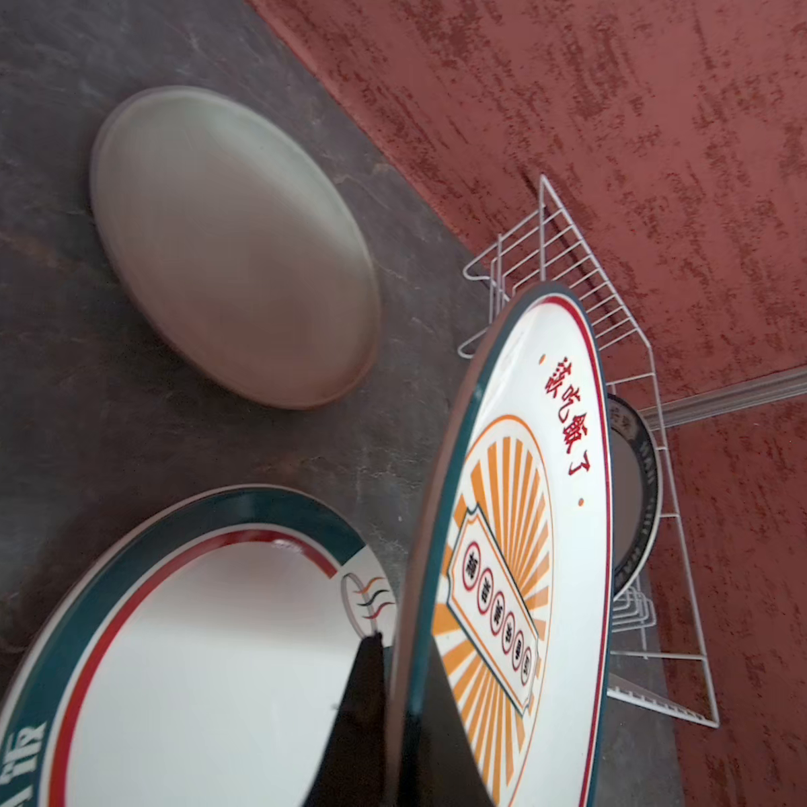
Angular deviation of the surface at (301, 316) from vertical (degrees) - 88°
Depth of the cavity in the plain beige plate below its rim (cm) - 1.6cm
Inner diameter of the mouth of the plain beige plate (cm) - 19.0cm
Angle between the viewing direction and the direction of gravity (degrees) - 52°
